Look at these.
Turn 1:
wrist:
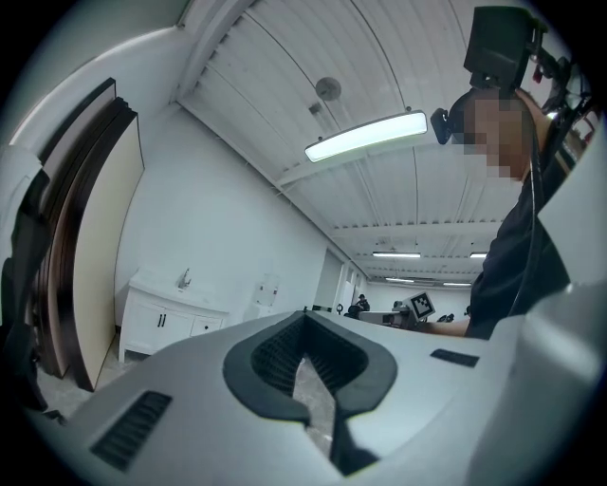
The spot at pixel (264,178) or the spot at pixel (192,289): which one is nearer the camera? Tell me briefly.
Closer: the spot at pixel (192,289)

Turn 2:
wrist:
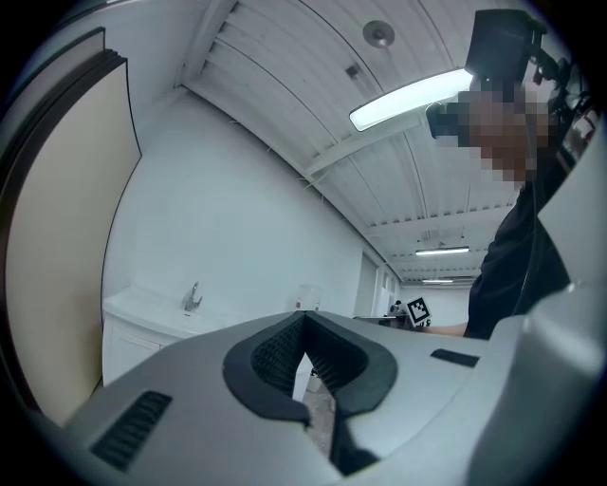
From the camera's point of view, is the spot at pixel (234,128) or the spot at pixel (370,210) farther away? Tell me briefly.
It would be the spot at pixel (370,210).

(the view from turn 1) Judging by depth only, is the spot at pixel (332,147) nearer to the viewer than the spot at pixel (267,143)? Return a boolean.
True

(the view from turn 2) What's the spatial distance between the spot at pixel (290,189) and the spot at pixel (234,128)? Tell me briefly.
It comes to 1.10 m.

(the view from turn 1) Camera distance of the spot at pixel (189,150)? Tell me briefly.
Depth: 1.39 m.

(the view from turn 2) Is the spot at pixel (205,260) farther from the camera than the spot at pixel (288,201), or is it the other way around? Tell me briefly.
The spot at pixel (288,201).

